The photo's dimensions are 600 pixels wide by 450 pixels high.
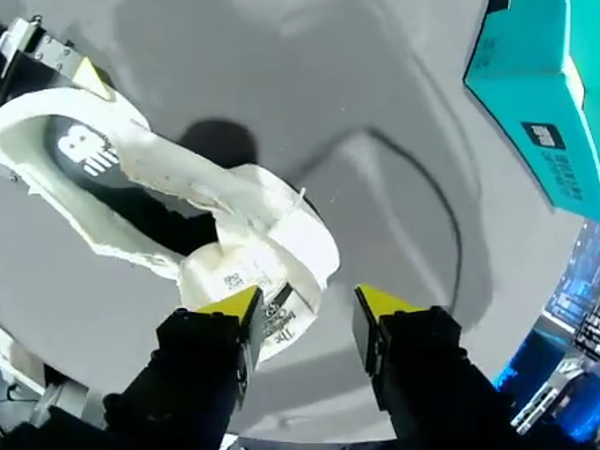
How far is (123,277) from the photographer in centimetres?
25.5

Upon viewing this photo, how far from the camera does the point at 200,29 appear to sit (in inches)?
7.76

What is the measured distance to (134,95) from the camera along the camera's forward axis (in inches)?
8.00

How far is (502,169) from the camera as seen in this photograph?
329 millimetres

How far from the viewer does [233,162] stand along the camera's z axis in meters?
0.246

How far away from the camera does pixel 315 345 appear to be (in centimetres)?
33.8

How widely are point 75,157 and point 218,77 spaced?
0.462ft

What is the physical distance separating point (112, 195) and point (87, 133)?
55mm

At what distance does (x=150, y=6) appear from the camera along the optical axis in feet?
0.576

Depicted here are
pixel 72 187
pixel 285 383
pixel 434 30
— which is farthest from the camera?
pixel 285 383

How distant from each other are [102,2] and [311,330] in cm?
42.2

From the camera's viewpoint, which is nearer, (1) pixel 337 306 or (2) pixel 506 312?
(1) pixel 337 306

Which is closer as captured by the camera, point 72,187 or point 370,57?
point 72,187

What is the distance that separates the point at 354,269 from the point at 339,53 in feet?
0.743

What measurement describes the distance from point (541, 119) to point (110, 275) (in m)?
0.501

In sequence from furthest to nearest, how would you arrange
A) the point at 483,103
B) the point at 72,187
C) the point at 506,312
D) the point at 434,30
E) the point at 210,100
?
the point at 506,312
the point at 483,103
the point at 434,30
the point at 210,100
the point at 72,187

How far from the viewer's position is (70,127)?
0.528 feet

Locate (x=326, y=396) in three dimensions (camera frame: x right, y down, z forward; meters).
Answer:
(0.037, 0.266, 0.382)

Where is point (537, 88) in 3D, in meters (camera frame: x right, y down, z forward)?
(0.234, -0.123, 0.185)

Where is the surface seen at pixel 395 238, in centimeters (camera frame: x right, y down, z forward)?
(10.7, 1.7, 31.4)

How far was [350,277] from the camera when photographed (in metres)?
0.316

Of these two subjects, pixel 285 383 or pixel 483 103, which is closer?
pixel 483 103

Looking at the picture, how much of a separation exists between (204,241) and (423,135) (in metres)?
0.249
